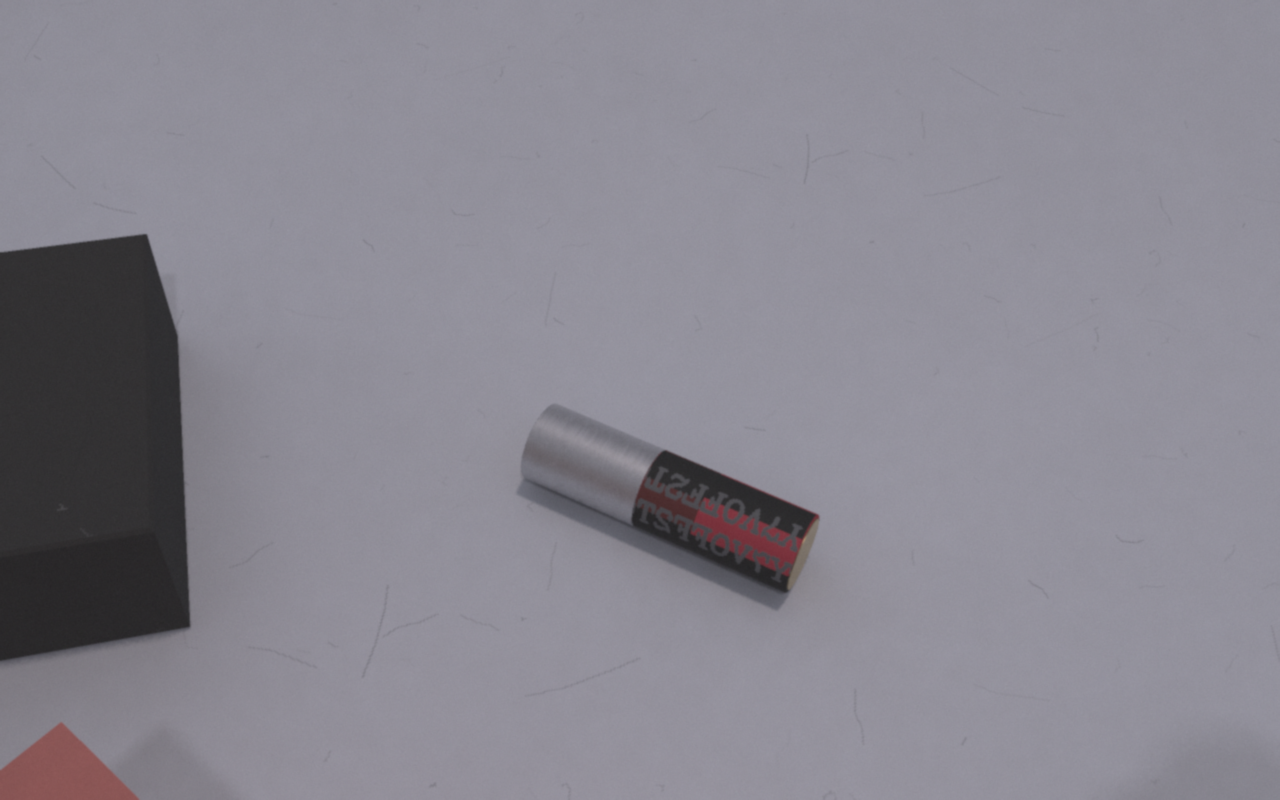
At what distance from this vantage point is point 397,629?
0.293 m

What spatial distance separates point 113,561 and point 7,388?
47 millimetres

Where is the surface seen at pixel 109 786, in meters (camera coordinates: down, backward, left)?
(0.052, -0.189, 0.072)

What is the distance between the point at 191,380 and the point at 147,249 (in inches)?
1.42

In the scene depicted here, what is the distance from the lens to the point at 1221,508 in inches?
12.74

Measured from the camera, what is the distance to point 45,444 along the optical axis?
0.277m

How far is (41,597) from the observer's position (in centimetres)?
27.1

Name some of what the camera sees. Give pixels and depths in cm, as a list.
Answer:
- battery [670, 496]: 29.8 cm

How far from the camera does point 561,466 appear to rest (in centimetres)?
30.6

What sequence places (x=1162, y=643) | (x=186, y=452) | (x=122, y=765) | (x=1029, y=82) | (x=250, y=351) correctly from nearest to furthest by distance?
(x=122, y=765), (x=1162, y=643), (x=186, y=452), (x=250, y=351), (x=1029, y=82)

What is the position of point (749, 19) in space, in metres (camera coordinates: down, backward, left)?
(-0.121, -0.445, -0.035)

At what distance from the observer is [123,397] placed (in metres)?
0.285

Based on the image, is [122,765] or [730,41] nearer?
[122,765]

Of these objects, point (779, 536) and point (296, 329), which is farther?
point (296, 329)

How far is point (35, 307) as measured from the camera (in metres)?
0.301

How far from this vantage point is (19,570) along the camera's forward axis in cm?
26.4

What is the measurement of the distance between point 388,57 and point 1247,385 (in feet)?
0.855

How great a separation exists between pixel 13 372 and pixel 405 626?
9.6 cm
